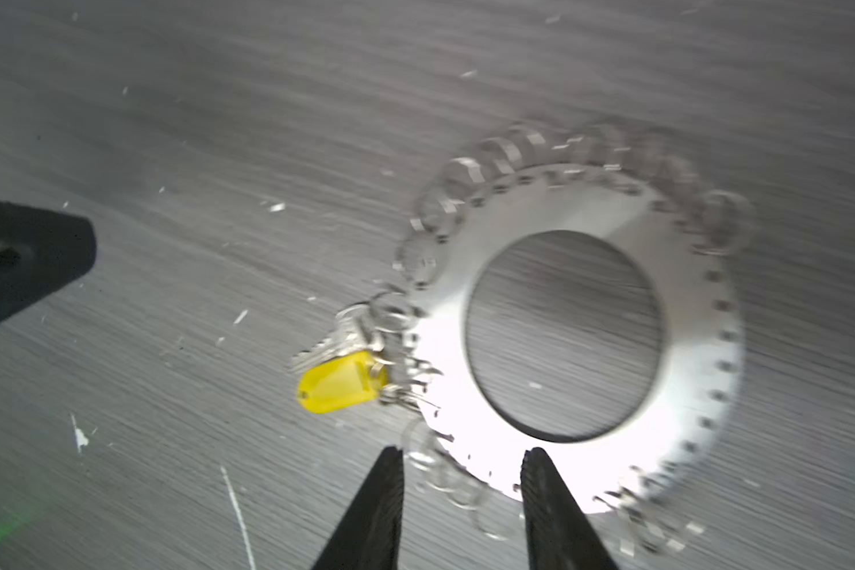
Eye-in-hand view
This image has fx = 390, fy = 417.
real length of the yellow tag?
A: 47 mm B: 93 mm

A

Give me the depth of the yellow tag.
A: 398 mm B: 88 mm C: 188 mm

C

Range to the silver key?
A: 87 mm B: 409 mm C: 189 mm

C

Based on this photo, what's the distance between the silver key near (350, 338) and the yellow tag near (338, 383)?
A: 39 mm B: 140 mm C: 74 mm D: 21 mm

D

